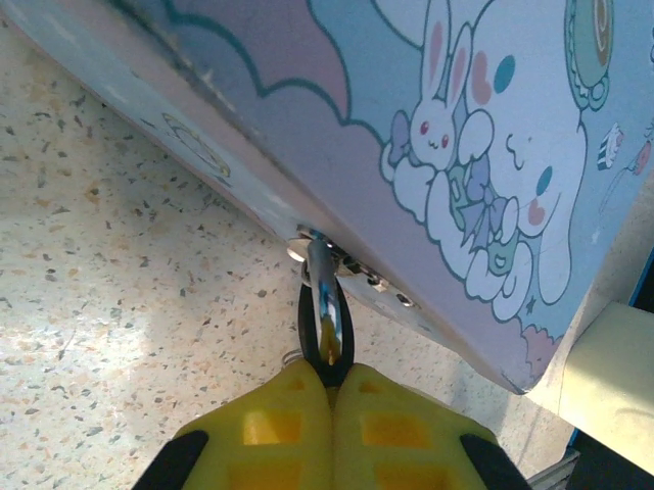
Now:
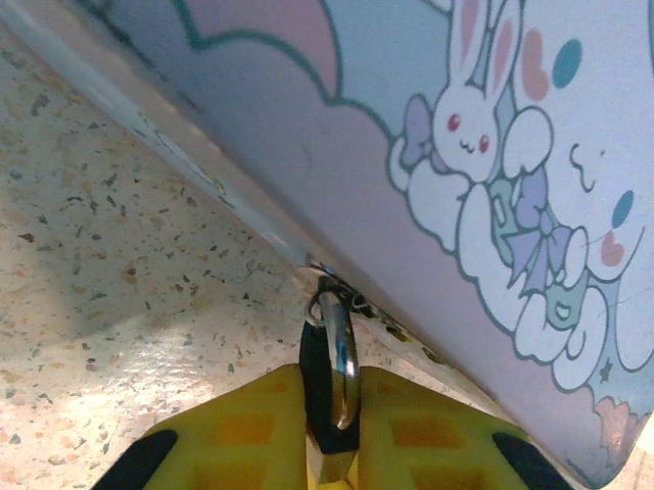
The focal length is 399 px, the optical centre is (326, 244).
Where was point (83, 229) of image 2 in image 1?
[49, 145]
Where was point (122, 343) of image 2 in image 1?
[81, 258]
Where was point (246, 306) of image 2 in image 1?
[201, 237]
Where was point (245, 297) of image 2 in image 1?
[200, 228]
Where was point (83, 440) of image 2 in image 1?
[39, 345]
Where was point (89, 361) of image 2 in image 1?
[49, 272]
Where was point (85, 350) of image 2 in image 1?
[45, 261]
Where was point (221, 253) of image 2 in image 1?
[180, 184]
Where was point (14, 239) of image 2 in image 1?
out of view
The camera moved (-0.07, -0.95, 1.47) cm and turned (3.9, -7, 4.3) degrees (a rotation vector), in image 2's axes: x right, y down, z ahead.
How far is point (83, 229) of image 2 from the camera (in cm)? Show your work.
Match in image 1: (49, 145)
Lens distortion: small
Without the rotation = (49, 145) rotated by (-3.9, 7, -4.3) degrees = (114, 197)
Disparity in y = 197 − 229 = -32 px
Pixels from centre = 197 − 244 = -47 px
Depth = (focal length × move down − pixels from centre × move ahead) ÷ disparity = (399 × (-0.95) − (-47) × 1.47) ÷ (-32) = (-379.05 − (-69.09)) ÷ (-32) = -309.96 ÷ (-32) = 9.7 cm
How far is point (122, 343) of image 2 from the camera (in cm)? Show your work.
Match in image 1: (81, 258)
Lens distortion: small
Without the rotation = (81, 258) rotated by (-3.9, 7, -4.3) degrees = (145, 299)
Disparity in y = 299 − 343 = -44 px
Pixels from centre = 299 − 244 = 55 px
Depth = (focal length × move down − pixels from centre × move ahead) ÷ disparity = (399 × (-0.95) − 55 × 1.47) ÷ (-44) = (-379.05 − 80.85) ÷ (-44) = -459.9 ÷ (-44) = 10.5 cm
